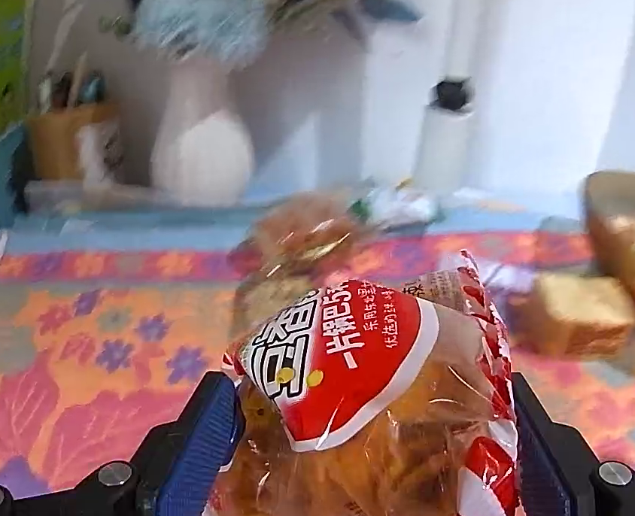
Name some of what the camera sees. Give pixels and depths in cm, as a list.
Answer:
- floral tablecloth [53,406]: 23.1 cm
- lamp pole [466,30]: 42.3 cm
- red-and-white bread packet [353,391]: 9.7 cm
- bowl [617,210]: 33.4 cm

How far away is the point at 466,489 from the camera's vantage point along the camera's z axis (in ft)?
0.268

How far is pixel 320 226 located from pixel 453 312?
232 millimetres

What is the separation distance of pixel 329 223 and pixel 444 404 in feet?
0.832

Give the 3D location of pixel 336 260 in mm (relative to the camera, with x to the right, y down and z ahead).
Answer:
(14, 2, 336)

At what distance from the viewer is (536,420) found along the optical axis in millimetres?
88

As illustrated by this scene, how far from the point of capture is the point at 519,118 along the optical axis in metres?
0.483

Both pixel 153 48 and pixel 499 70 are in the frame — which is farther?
pixel 499 70

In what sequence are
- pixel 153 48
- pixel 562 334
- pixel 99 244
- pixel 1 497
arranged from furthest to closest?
1. pixel 99 244
2. pixel 153 48
3. pixel 562 334
4. pixel 1 497

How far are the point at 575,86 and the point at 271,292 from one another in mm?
432

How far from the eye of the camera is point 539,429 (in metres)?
0.084

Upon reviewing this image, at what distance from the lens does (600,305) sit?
0.283m

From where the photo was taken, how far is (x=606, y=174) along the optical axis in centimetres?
39.8

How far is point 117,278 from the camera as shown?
336 mm

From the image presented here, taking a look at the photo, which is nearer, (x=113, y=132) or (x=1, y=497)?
(x=1, y=497)

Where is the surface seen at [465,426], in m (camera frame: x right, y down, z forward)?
(0.030, 0.035, 0.089)

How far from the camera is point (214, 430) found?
3.87 inches

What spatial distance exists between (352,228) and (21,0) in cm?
38.3
